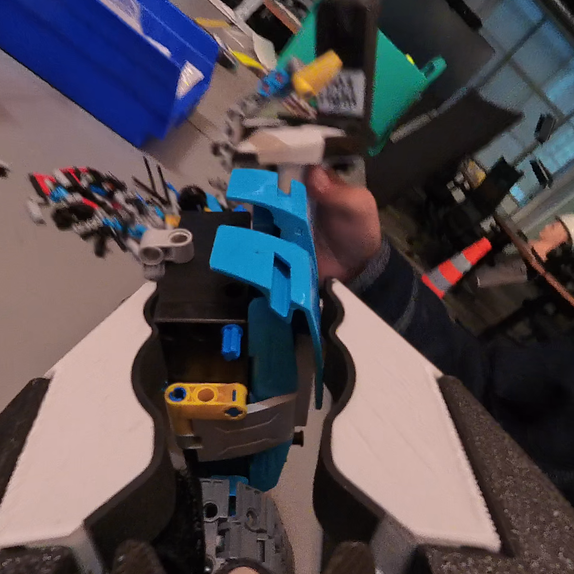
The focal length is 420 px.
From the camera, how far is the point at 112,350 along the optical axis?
9.4 cm

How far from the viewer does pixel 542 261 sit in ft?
11.400

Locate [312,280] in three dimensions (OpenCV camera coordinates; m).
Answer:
(0.006, -0.001, 0.116)

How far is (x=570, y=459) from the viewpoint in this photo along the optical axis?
0.365 meters

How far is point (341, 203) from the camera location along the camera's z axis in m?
0.325

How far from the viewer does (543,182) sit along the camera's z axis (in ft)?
16.397

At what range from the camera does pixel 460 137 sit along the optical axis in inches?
41.14

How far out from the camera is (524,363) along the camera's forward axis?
17.55 inches

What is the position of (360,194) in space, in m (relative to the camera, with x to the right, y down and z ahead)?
(0.052, -0.066, 0.329)

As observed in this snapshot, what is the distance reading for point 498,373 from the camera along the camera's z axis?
17.64 inches

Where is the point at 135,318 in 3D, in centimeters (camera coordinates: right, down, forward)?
(-4.0, 0.9, 10.5)

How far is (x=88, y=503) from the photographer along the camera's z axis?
6.0 cm
